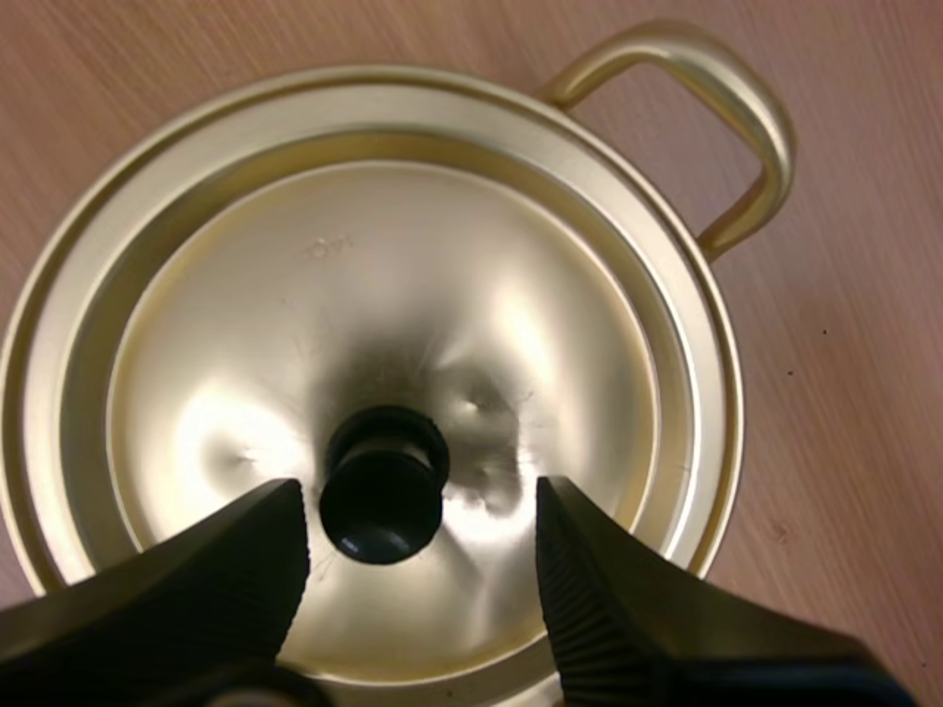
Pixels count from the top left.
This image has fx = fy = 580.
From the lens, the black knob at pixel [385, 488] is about 107 millimetres away.
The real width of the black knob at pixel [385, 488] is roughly 22 millimetres.
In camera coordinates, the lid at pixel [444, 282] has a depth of 133 millimetres.
